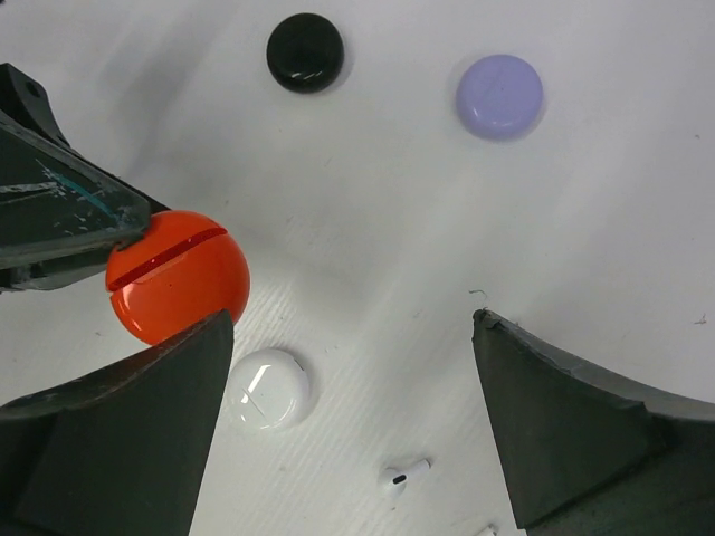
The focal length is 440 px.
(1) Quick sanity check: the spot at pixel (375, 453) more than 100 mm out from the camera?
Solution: Yes
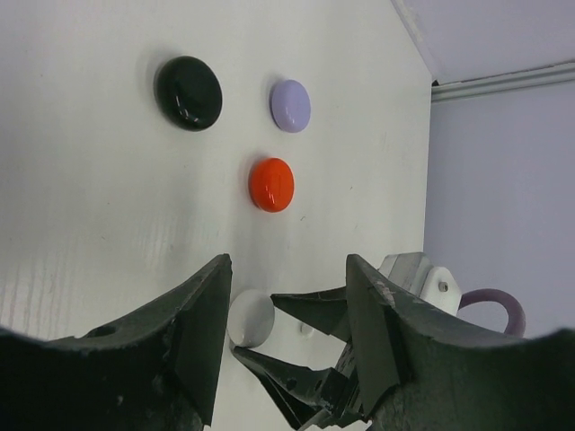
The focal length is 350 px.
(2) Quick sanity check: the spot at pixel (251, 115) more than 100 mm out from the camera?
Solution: Yes
